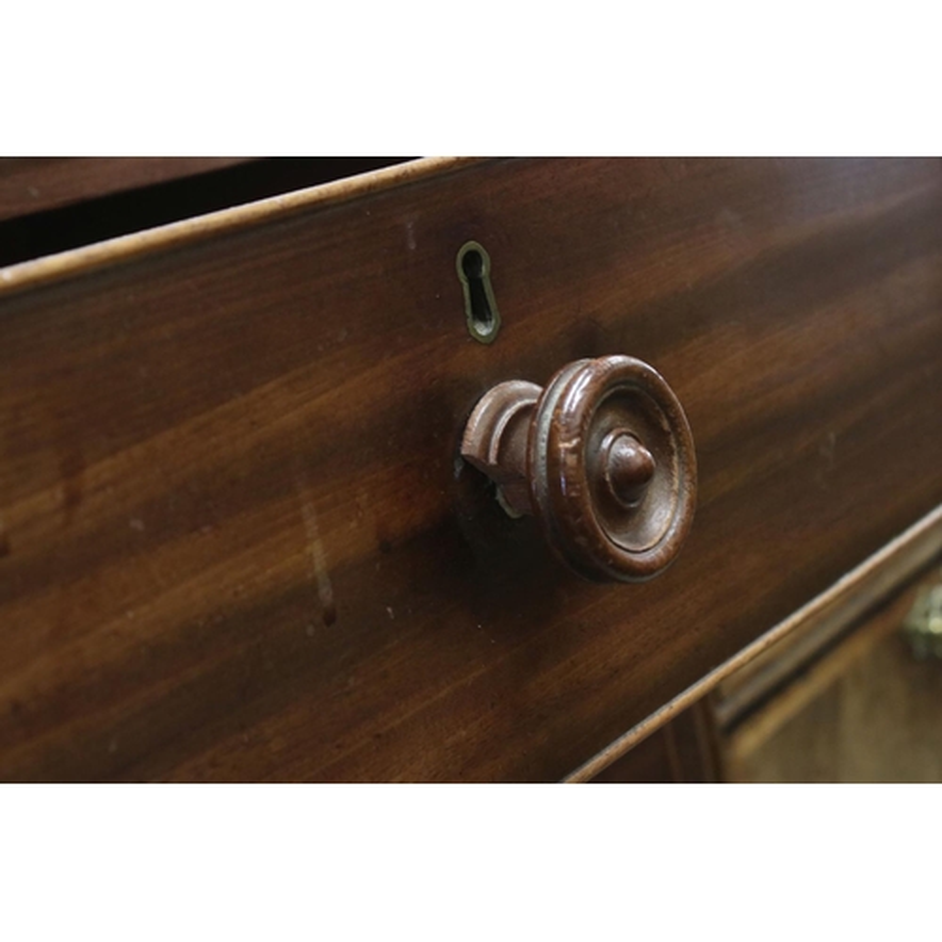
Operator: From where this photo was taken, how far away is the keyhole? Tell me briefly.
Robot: The keyhole lies at roughly 49 cm from the camera.
